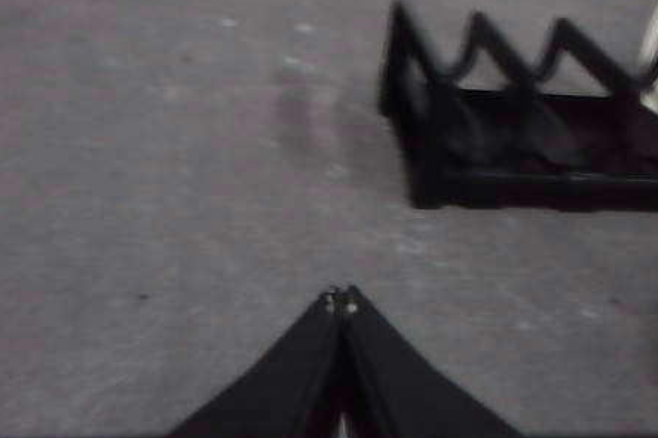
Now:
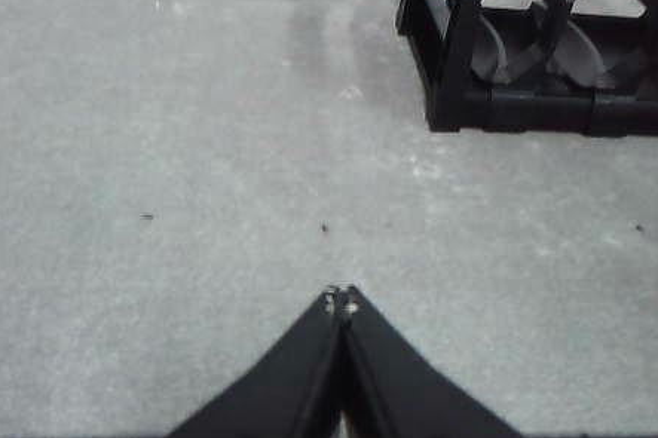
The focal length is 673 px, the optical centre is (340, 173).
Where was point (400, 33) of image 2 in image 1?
[383, 114]
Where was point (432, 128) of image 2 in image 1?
[415, 205]
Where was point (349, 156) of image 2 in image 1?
[336, 234]
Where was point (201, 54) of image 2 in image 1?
[193, 137]
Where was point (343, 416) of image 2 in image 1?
on the gripper
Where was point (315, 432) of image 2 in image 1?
on the gripper
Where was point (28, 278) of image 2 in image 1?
[28, 360]
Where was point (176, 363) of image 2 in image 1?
out of view
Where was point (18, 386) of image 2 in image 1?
out of view
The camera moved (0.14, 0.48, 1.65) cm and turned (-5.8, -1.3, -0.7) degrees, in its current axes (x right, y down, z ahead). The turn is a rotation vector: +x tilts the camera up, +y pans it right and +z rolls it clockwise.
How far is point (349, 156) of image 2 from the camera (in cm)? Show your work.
Same point in image 1: (336, 234)
Lens distortion: small
With the camera's turn undone = (336, 234) rotated by (5.8, 1.3, 0.7) degrees = (351, 166)
Shift in y = 166 − 156 = 10 px
Pixels from centre = 166 − 173 = -7 px
Depth = (focal length × move down − pixels from centre × move ahead) ÷ shift = (673 × 0.48 − (-7) × 1.65) ÷ 10 = (323.04 − (-11.55)) ÷ 10 = 334.59 ÷ 10 = 33.5 cm
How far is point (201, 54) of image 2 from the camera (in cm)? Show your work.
Same point in image 1: (193, 137)
Lens distortion: small
With the camera's turn undone = (193, 137) rotated by (5.8, 1.3, 0.7) degrees = (208, 67)
Shift in y = 67 − 54 = 13 px
Pixels from centre = 67 − 173 = -106 px
Depth = (focal length × move down − pixels from centre × move ahead) ÷ shift = (673 × 0.48 − (-106) × 1.65) ÷ 13 = (323.04 − (-174.9)) ÷ 13 = 497.94 ÷ 13 = 38.3 cm
